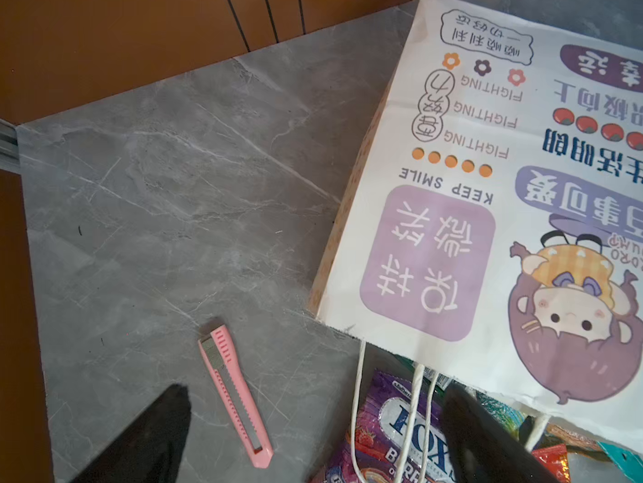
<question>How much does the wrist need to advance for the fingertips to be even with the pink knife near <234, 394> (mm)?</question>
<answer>approximately 161 millimeters</answer>
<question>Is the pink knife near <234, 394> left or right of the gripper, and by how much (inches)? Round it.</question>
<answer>left by 3 inches</answer>
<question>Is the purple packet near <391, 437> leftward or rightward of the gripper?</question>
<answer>right</answer>
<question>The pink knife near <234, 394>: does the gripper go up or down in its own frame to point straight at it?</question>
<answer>down</answer>
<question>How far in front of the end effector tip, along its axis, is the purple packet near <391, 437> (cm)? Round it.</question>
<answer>approximately 11 centimeters</answer>
